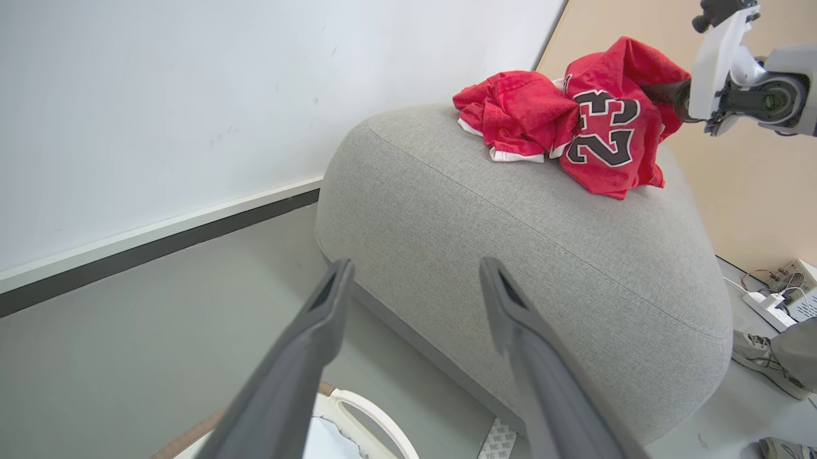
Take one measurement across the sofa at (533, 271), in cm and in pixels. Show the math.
True size ≈ 54.8 cm
Opposite edges: (314, 225), (731, 313)
Size in the image = √((731 - 314)² + (313 - 225)²) = 426 px
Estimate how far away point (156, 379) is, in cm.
40.0
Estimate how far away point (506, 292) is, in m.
0.090
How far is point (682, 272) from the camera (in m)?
0.327
